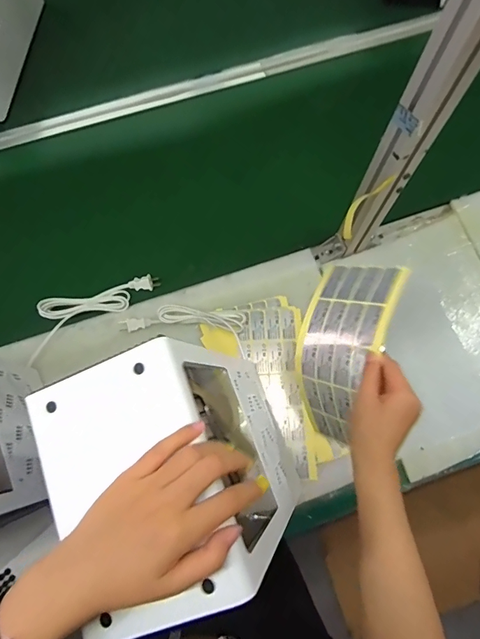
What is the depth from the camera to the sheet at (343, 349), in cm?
55.8
